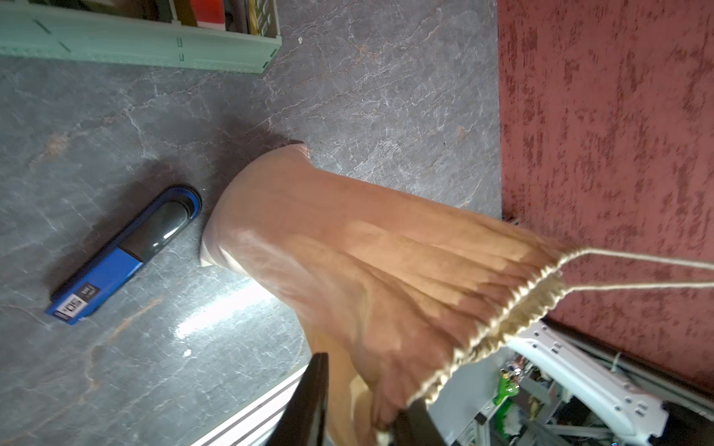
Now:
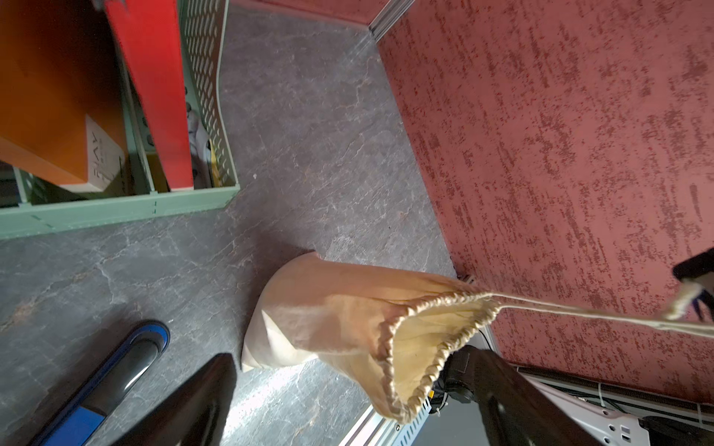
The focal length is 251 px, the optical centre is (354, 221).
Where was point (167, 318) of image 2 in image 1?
[199, 186]
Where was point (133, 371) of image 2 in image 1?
[164, 228]
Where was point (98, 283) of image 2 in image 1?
[128, 132]
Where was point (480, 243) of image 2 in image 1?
[542, 185]
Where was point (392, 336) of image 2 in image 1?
moved
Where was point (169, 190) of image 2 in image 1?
[195, 23]
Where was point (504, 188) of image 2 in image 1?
[604, 122]
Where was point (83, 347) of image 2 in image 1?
[120, 194]
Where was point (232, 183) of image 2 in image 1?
[273, 34]
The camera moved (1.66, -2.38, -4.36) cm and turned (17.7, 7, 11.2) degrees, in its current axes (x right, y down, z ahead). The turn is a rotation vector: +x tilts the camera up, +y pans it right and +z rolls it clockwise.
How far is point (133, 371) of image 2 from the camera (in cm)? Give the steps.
Same point in image 1: (164, 228)
Lens distortion: small, but non-square pixels can throw off triangulation
Estimated depth ≈ 23.9 cm
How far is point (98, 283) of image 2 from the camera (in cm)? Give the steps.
Same point in image 1: (128, 132)
Lens distortion: small
With the camera's turn undone = (128, 132) rotated by (-17.7, -7, -11.2) degrees = (68, 259)
Parallax in x = 68 − 98 = -30 px
Pixels from centre = 68 − 354 = -286 px
Depth = (focal length × move right − pixels from centre × move ahead) ÷ parallax = (251 × 1.66 − (-286) × (-4.36)) ÷ (-30) = (416.66 − 1246.96) ÷ (-30) = -830.3 ÷ (-30) = 27.7 cm
